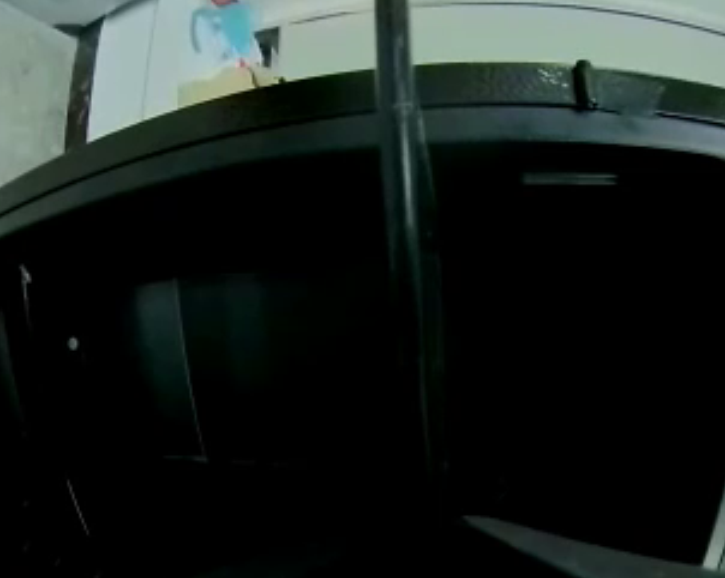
1. Depth of the surface at x=423, y=56 from the viewer?
0.746 m.
2. camera to the surface at x=510, y=106 distance pls
0.124 m.
3. Could you estimate how far the surface at x=570, y=70 is from the camera?
0.119 m.
4. From the surface at x=423, y=56, how far is the surface at x=570, y=70?
0.766 m.
5. In this image, is the surface at x=574, y=135 over 0.05 m away from the camera?
Yes.
6. I'm wondering how far the surface at x=574, y=135 is from the surface at x=121, y=142.
0.205 m.
7. what is distance between the surface at x=351, y=97 and the surface at x=510, y=106
0.061 m.
